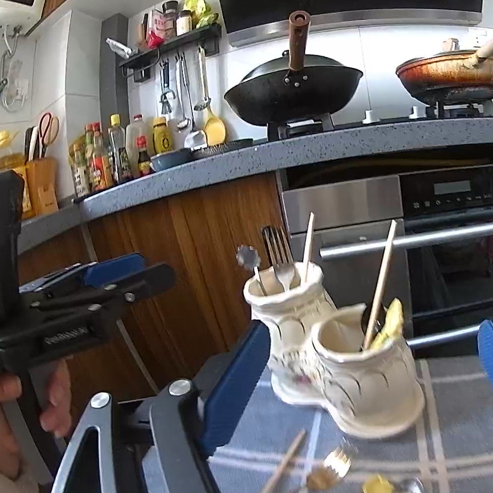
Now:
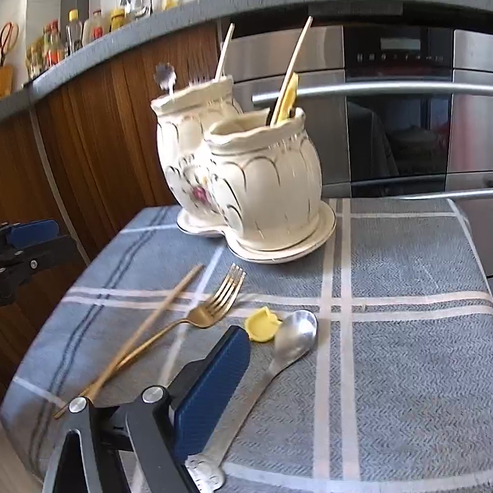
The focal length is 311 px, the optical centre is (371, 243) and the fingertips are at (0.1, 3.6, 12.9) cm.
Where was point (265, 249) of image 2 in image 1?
[371, 427]
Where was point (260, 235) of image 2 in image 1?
[367, 419]
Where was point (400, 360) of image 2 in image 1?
out of view
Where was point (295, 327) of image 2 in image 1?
[406, 491]
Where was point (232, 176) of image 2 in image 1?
[347, 385]
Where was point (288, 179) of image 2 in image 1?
[394, 382]
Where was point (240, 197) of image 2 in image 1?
[355, 399]
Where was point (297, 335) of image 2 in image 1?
out of view
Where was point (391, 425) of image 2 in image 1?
out of view
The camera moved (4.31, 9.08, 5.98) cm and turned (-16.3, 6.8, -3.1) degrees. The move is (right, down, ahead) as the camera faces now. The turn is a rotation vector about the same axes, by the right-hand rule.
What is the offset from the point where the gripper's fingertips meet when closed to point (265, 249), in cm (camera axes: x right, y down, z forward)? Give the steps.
In image 1: (371, 427)
Lens distortion: too large to triangulate
Depth ≈ 23.9 cm
Right of the camera ≈ -8.5 cm
Down from the camera ≈ 0.4 cm
From the fingertips = (right, down, depth) - fingertips = (-8.5, 0.4, 23.9) - (0.1, 3.6, 12.9) = (-8.6, -3.2, 11.0) cm
If I closed now, would that point be between the fingertips? no
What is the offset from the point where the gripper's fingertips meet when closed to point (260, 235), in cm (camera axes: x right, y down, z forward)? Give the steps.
In image 1: (367, 419)
Lens distortion: too large to triangulate
Depth ≈ 22.8 cm
Right of the camera ≈ -8.5 cm
Down from the camera ≈ -0.6 cm
From the fingertips = (right, down, depth) - fingertips = (-8.5, -0.6, 22.8) - (0.1, 3.6, 12.9) = (-8.6, -4.2, 9.9) cm
If I closed now, would that point be between the fingertips? no
